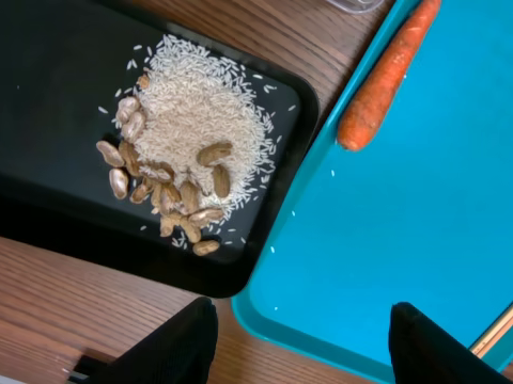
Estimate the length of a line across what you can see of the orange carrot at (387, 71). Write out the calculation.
True size: about 2.2 cm
Edges: (375, 65), (402, 79)
Size in the image = sqrt((402 - 375)^2 + (79 - 65)^2) = 30 px
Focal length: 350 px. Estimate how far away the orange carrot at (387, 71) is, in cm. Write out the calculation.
Distance = focal length * true size / size in the image = 350 * 2.2 / 30 = 25.7 cm
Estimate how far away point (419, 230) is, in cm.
31.9
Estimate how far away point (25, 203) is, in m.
0.279
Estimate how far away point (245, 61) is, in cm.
25.7
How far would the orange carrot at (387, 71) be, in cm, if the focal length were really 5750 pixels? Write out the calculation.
Distance = focal length * true size / size in the image = 5750 * 2.2 / 30 = 421.7 cm
